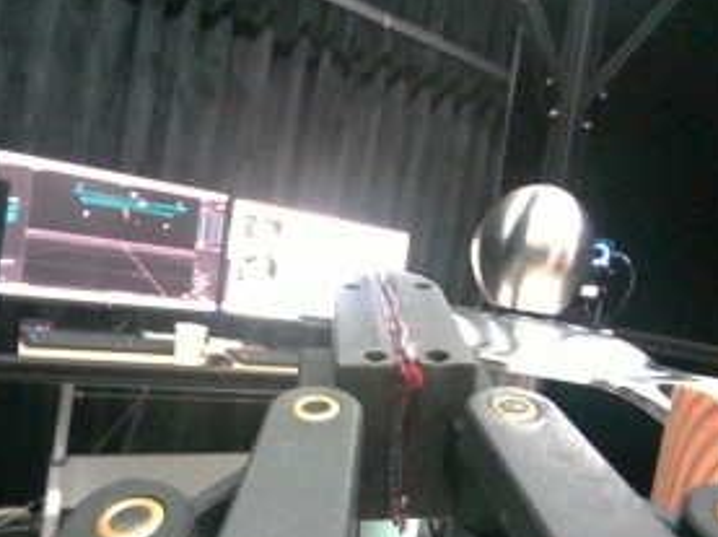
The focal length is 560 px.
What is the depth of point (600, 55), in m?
1.482
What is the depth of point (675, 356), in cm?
121.1
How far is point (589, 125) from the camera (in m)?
1.511
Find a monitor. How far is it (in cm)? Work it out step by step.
Location: (112, 234)
Edges: (5, 223), (222, 243)
Size in the image = sqrt((222 - 5)**2 + (243 - 223)**2) = 218 px
Physical size ~ 55.2 cm
Distance from the camera = focal length * physical size / size in the image = 560 * 55.2 / 218 = 141.8 cm
